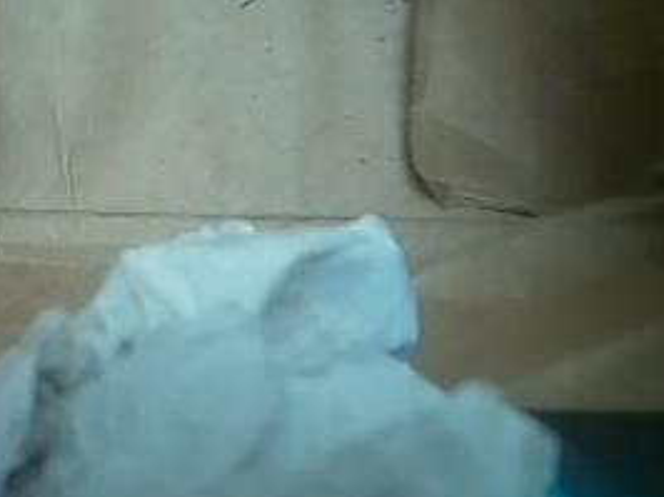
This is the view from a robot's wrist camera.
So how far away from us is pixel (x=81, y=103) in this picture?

17.6 cm

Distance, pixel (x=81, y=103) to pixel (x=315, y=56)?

5.3 cm

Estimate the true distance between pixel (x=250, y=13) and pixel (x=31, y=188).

6.3 cm

